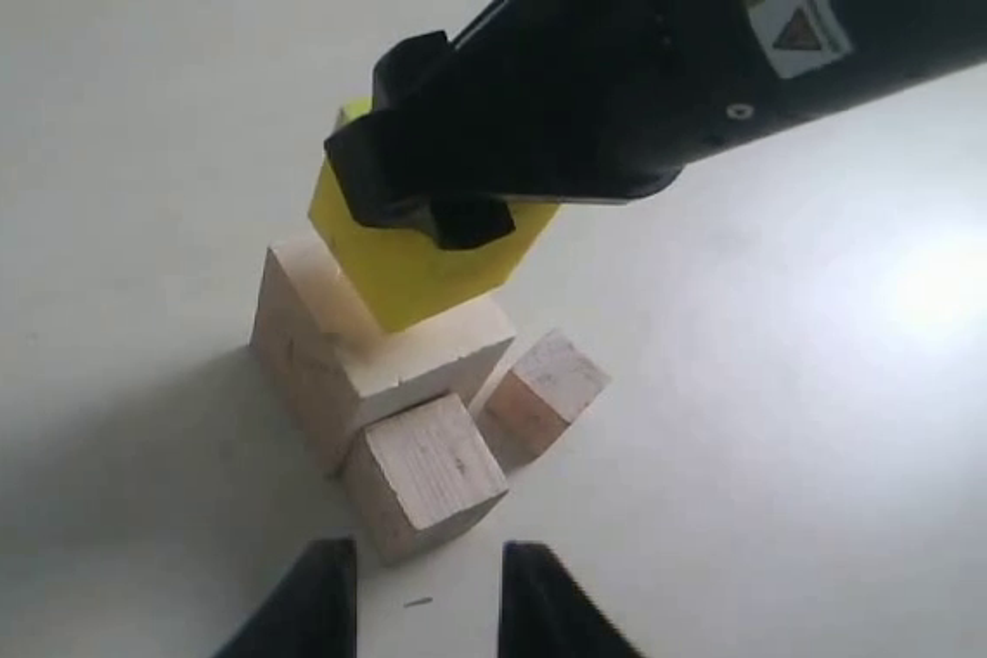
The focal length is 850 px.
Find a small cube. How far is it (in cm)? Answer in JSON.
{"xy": [423, 477], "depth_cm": 35.8}
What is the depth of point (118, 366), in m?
0.399
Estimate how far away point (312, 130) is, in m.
0.504
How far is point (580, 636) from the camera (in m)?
0.090
